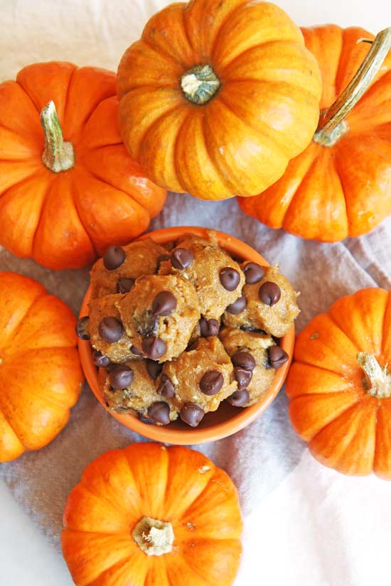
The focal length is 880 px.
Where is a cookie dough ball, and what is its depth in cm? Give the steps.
Location: (199, 379)
Endpoints: (181, 418), (218, 339)
Size in pixels = √((218 − 181)² + (418 − 339)²) = 87 px
True size ≈ 3.6 cm
Distance from the camera = focal length × true size / size in pixels = 880 × 3.6 / 87 = 36.4 cm
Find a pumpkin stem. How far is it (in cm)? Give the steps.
Location: (55, 142)
Endpoints: (47, 104), (62, 170)
Size in pixels = √((62 − 47)² + (170 − 104)²) = 68 px
True size ≈ 3.0 cm
Distance from the camera = focal length × true size / size in pixels = 880 × 3.0 / 68 = 38.8 cm
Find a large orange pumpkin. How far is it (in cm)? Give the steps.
Location: (153, 520)
Endpoints: (65, 523), (239, 518)
Size in pixels = √((239 − 65)² + (523 − 518)²) = 174 px
True size ≈ 7.7 cm
Distance from the camera = focal length × true size / size in pixels = 880 × 7.7 / 174 = 38.9 cm
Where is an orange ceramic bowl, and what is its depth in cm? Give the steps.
Location: (225, 411)
Endpoints: (187, 443), (206, 230)
Size in pixels = √((206 − 187)² + (443 − 230)²) = 214 px
True size ≈ 9.5 cm
Distance from the camera = focal length × true size / size in pixels = 880 × 9.5 / 214 = 39.1 cm
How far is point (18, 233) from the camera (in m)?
0.404
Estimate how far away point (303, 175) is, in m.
0.401
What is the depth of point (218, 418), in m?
0.396
